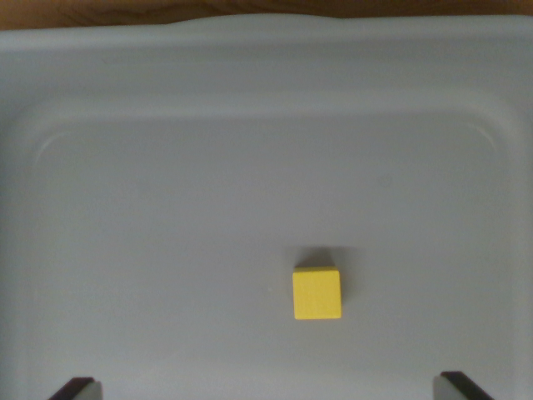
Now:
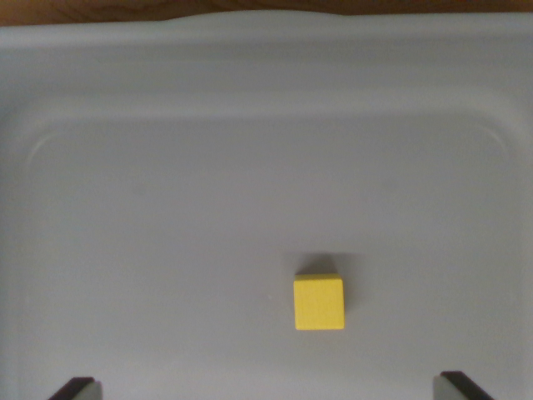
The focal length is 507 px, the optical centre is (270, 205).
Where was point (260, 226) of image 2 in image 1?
[260, 221]
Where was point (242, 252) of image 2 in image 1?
[243, 246]
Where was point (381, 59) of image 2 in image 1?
[374, 60]
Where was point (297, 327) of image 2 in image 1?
[296, 317]
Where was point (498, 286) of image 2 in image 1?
[488, 276]
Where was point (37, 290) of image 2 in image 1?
[45, 284]
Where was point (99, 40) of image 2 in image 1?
[104, 43]
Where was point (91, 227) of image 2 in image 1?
[97, 223]
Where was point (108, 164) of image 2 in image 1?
[113, 162]
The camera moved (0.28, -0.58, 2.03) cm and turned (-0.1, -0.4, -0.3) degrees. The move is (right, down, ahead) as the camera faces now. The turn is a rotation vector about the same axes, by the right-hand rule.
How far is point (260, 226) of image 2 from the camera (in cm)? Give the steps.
In image 1: (260, 221)
Lens distortion: small
Corrected for the turn = (260, 221) rotated by (0.1, 0.4, 0.3) degrees = (263, 220)
Shift in y = 220 - 226 = -6 px, too small to triangulate
Depth ≈ 49.8 cm
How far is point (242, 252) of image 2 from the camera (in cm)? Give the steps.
In image 1: (243, 246)
Lens distortion: small
Corrected for the turn = (243, 246) rotated by (0.1, 0.4, 0.3) degrees = (246, 245)
Shift in y = 245 - 252 = -7 px, too small to triangulate
Depth ≈ 49.8 cm
